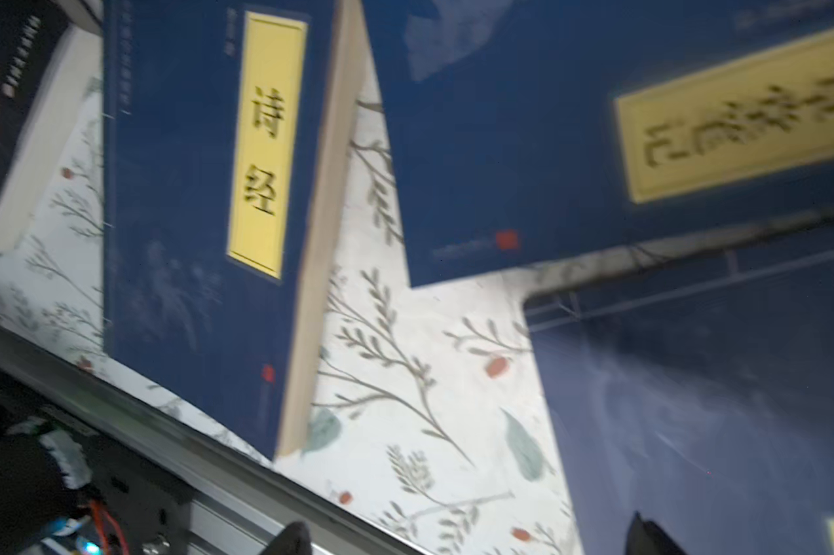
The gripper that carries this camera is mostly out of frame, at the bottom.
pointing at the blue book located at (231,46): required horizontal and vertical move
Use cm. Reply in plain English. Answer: In the wrist camera view, aligning the jaws with the blue book located at (231,46) takes a move of 9.8 cm left and 9.4 cm up.
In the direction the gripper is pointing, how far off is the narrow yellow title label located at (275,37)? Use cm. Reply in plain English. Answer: The fingertips would draw level with the narrow yellow title label located at (275,37) after a forward move of 12.4 cm.
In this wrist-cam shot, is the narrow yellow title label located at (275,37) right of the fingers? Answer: No
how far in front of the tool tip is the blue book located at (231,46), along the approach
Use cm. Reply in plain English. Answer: The gripper's remaining advance to be level with the blue book located at (231,46) is 13.3 cm.
